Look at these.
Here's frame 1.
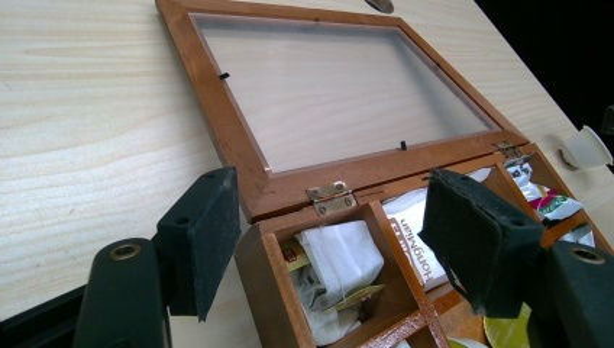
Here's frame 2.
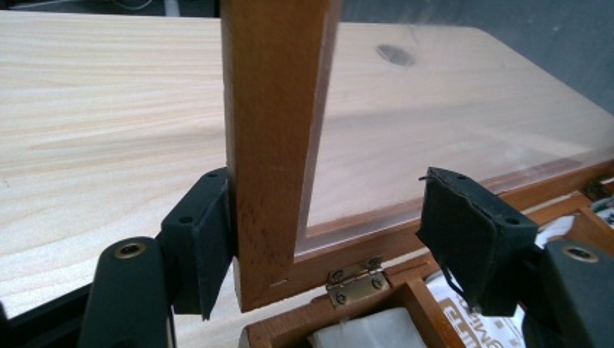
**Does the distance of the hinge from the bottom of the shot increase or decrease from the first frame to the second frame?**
decrease

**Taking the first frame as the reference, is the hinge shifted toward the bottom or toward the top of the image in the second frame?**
toward the bottom

